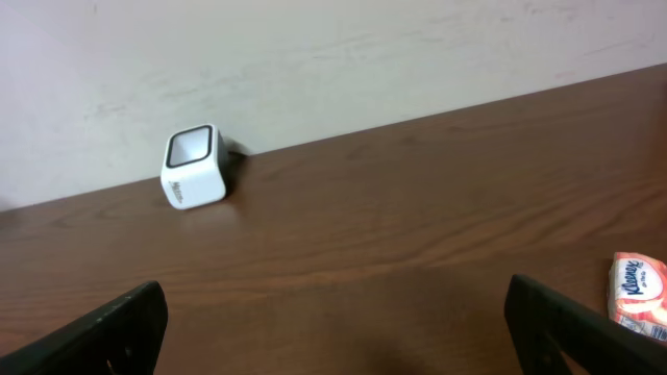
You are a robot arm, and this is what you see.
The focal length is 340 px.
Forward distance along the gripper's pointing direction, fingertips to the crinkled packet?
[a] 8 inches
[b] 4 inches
b
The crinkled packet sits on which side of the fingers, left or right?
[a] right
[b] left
a
